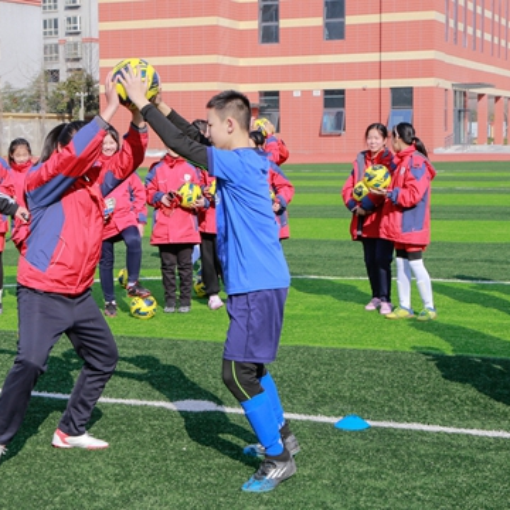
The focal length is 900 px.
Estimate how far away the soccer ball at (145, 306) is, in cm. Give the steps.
Endpoints: (129, 306), (157, 306)
Real span ≈ 32.7 cm
Span in pixels = 157 - 129 = 28 px
Distance from the camera = focal length * real span / span in pixels = 900 * 32.7 / 28 = 1051.1 cm
